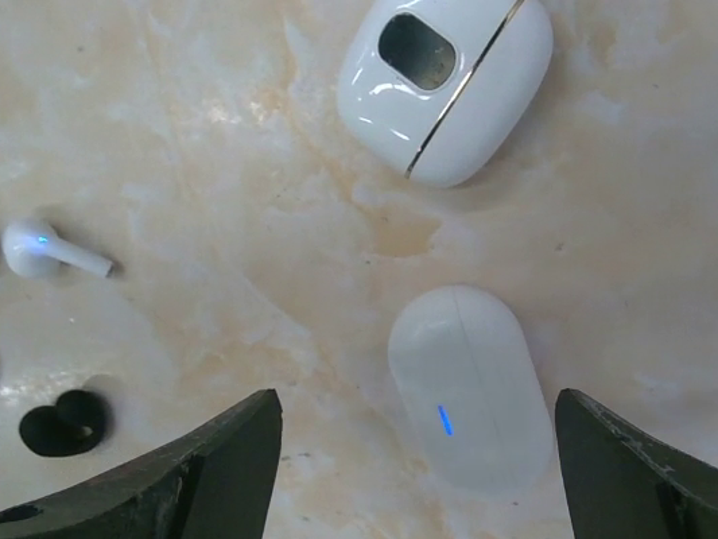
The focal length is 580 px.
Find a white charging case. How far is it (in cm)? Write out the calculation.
Pixel: (450, 57)
Endpoints: (359, 31), (521, 113)
Size in pixels = sqrt((521 - 359)^2 + (113 - 31)^2) = 182 px
Real size: about 4.4 cm
Distance = focal length * real size / size in pixels = 580 * 4.4 / 182 = 14.0 cm
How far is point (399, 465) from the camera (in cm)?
19.8
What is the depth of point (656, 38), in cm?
15.2
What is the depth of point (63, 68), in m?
0.169
